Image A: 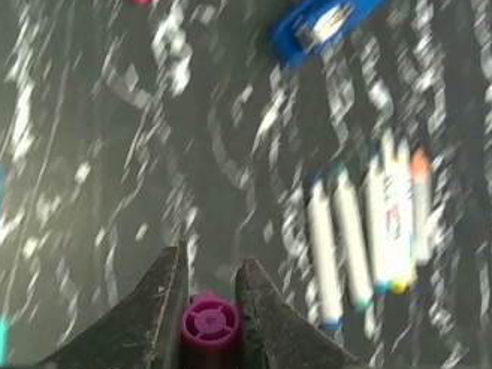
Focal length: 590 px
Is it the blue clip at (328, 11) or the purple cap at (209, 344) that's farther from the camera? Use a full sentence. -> Comparing the blue clip at (328, 11) with the purple cap at (209, 344), the object at greater depth is the blue clip.
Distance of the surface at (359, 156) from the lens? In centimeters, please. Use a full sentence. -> The range from the camera to the surface at (359, 156) is 48.1 cm.
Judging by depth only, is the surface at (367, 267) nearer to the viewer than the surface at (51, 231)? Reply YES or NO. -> NO.
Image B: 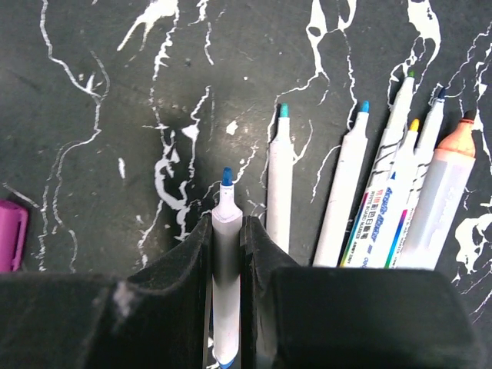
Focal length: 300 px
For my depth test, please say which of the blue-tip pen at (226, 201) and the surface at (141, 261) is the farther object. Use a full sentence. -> Depth comparison of the blue-tip pen at (226, 201) and the surface at (141, 261): the farther is the surface at (141, 261).
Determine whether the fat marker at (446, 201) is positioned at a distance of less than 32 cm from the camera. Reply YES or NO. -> YES.
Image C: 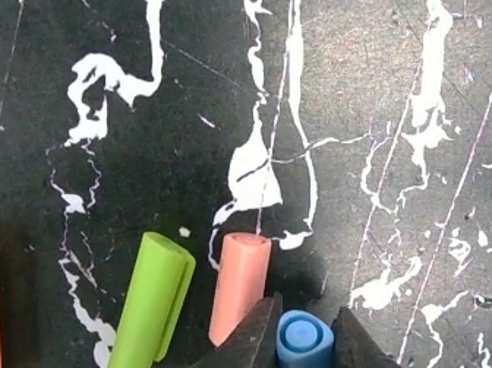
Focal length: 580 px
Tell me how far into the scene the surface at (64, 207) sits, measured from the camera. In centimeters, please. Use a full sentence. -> The surface at (64, 207) appears at a camera distance of 15.1 cm.
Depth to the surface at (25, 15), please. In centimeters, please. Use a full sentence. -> The range from the camera to the surface at (25, 15) is 14.1 cm.
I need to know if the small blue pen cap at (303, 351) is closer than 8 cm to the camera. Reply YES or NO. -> NO.
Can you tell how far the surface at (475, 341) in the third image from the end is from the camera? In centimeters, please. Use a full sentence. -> The camera sees the surface at (475, 341) in the third image from the end at a depth of 58.8 cm.
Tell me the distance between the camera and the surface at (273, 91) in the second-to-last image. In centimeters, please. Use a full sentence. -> The distance from the camera to the surface at (273, 91) in the second-to-last image comes out to 15.8 cm.
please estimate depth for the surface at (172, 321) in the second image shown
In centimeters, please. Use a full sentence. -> Relative to the camera, the surface at (172, 321) in the second image shown sits at a depth of 5.2 cm.
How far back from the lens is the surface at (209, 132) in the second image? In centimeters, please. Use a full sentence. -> Seen from the camera, the surface at (209, 132) in the second image lies at a depth of 15.6 cm.
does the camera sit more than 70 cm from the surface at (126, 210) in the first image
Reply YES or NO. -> NO.
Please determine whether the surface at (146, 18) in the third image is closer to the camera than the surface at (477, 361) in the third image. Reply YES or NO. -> YES.
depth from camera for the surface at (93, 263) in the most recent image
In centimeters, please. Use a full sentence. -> The surface at (93, 263) in the most recent image appears at a camera distance of 15.4 cm.
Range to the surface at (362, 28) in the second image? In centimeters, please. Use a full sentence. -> From the lens, the surface at (362, 28) in the second image is about 16.0 cm away.
